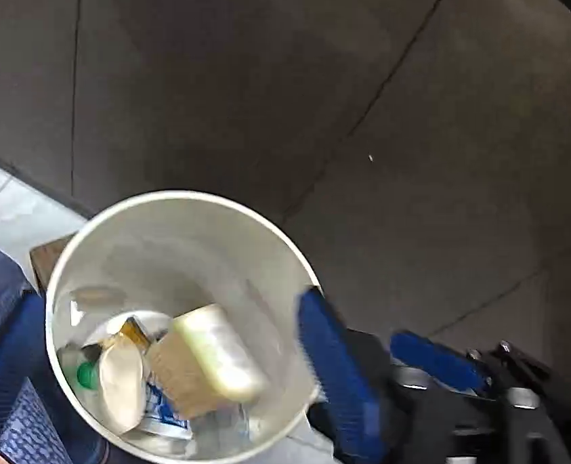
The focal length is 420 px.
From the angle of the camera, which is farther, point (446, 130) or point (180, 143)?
point (180, 143)

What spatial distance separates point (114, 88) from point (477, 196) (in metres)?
0.46

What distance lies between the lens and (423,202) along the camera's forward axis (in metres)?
0.48

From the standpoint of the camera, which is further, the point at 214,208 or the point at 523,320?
the point at 523,320

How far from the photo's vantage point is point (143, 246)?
13.18 inches

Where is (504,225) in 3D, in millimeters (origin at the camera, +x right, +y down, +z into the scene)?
(276, -1, 466)

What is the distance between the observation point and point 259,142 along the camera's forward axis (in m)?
0.48

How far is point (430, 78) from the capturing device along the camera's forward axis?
358mm

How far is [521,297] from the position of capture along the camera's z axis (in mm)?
553

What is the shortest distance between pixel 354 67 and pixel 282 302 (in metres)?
0.22

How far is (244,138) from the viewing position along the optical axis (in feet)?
1.56

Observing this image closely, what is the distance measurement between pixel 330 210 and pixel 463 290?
0.805ft

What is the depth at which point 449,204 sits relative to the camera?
46.8 cm

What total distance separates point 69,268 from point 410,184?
0.37 metres

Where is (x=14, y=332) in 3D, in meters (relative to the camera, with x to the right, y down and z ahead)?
(-0.062, 0.026, 0.081)

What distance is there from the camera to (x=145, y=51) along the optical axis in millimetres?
410

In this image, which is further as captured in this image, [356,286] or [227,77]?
[356,286]

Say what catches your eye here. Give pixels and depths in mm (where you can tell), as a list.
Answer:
- white bin (292, 271): 326 mm
- flattened white paper cup (118, 378): 320 mm
- box (219, 354)
